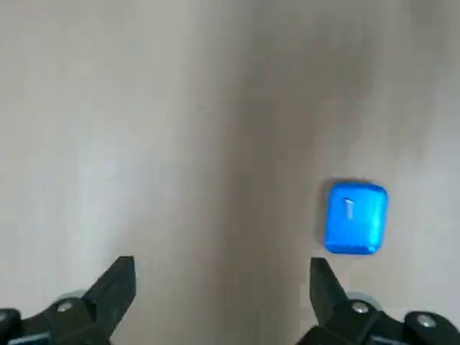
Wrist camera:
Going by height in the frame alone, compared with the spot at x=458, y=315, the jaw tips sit higher.
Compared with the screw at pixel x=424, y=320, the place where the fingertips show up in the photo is higher.
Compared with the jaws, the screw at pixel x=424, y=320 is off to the right.
